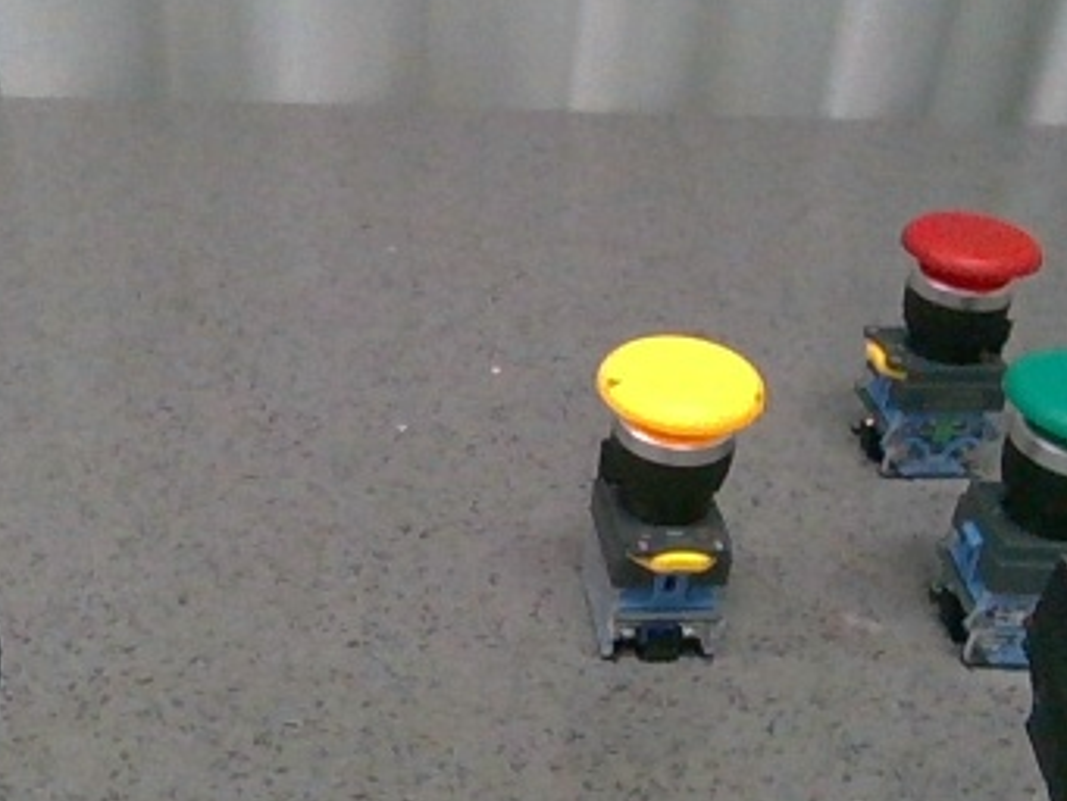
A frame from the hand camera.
which one is more distant the red-capped button at (x=974, y=251) or the yellow button at (x=686, y=392)

My answer is the red-capped button.

How wide is the yellow button at (x=686, y=392) where the fingers would close on it?

It measures about 3.8cm.

Now find how far the yellow button at (x=686, y=392) is from the red-capped button at (x=974, y=251).

Somewhere around 12.5cm.

